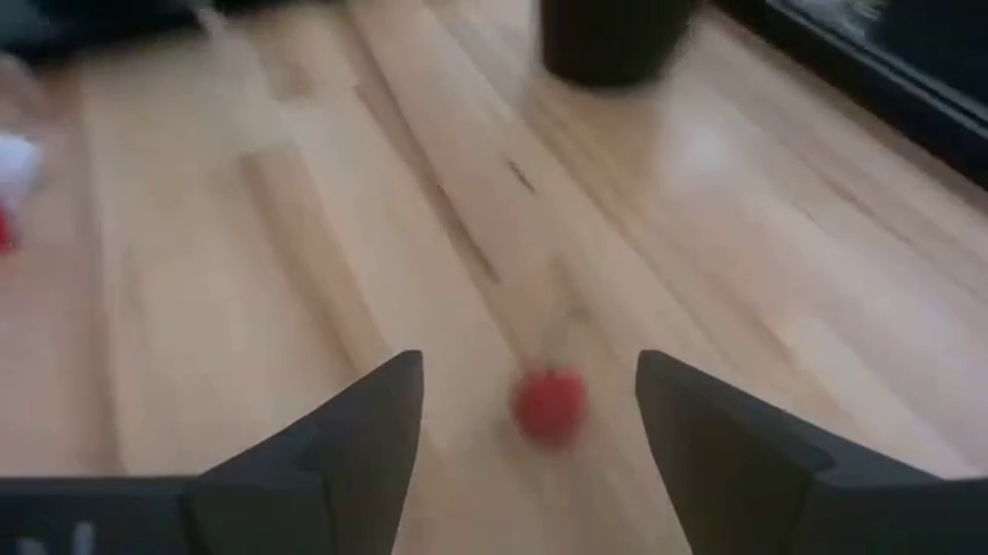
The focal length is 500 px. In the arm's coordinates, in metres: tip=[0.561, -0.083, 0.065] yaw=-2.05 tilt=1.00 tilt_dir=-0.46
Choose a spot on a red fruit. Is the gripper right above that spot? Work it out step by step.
Red fruit: pixel (548, 404)
Where the gripper would land: (528, 465)
Offset right in the image ≈ 0.008 m
Offset up in the image ≈ 0.018 m
Image right, in the arm's axes = (cos(yaw), sin(yaw)) = (cos(-2.05), sin(-2.05)) = (-0.461, -0.887)
Image up, in the arm's axes = (-sin(yaw), cos(yaw)) = (0.887, -0.461)
Move = offset right * image right + offset up * image up = 0.008 * (-0.461, -0.887) + 0.018 * (0.887, -0.461) = (0.012, -0.015) m
Goal = tip + move = (0.561, -0.083) + (0.012, -0.015) = (0.573, -0.098) m
Distance to move = sqrt(0.012^2 + (-0.015)^2) = 0.019 m
Lined up (within 0.02 m)? 0.019 < 0.02, so yes
